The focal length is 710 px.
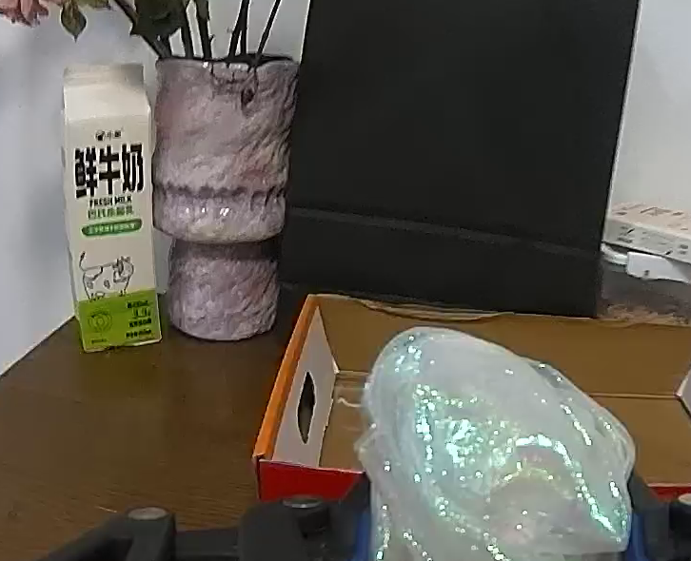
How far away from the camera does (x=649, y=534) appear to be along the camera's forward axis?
0.323ft

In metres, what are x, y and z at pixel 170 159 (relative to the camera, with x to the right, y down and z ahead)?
(-0.145, -0.097, 0.563)

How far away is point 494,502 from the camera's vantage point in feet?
0.359

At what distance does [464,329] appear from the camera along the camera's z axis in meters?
0.541

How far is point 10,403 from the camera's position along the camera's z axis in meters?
0.501

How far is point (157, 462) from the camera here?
0.449 meters

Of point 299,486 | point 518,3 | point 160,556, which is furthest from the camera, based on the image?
point 518,3

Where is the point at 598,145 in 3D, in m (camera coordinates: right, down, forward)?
(0.184, -0.101, 0.494)

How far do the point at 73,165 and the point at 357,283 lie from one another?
24.9cm

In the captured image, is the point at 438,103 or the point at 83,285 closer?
the point at 438,103

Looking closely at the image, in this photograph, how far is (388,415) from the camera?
0.124 meters

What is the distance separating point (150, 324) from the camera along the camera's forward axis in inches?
23.72

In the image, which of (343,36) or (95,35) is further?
(95,35)

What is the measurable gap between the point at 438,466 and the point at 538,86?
0.437 m

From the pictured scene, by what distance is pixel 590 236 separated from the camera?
1.695 feet

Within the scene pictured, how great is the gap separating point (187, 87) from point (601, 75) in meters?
0.315

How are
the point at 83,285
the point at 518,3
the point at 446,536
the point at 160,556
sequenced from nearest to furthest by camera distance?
1. the point at 160,556
2. the point at 446,536
3. the point at 518,3
4. the point at 83,285

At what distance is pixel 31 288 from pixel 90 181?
31.2cm

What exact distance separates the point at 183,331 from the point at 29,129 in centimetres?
30.9

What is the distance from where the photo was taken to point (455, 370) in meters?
0.127

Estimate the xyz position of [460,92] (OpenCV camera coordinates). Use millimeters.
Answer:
(82, -141, 513)

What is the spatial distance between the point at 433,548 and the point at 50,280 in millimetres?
759

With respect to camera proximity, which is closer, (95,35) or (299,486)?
(299,486)
